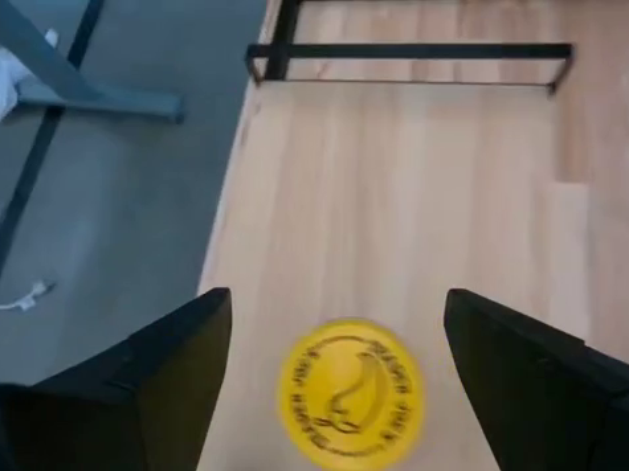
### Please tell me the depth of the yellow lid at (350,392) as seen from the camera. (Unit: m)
Approximately 0.135 m.

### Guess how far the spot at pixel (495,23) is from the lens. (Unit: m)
Approximately 0.487 m.

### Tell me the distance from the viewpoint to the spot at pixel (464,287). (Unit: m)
Approximately 0.246 m.

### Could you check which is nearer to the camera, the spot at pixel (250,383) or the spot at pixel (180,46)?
The spot at pixel (250,383).

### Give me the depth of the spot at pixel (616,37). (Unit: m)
Approximately 0.458 m.

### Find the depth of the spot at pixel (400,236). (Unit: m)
Approximately 0.261 m.

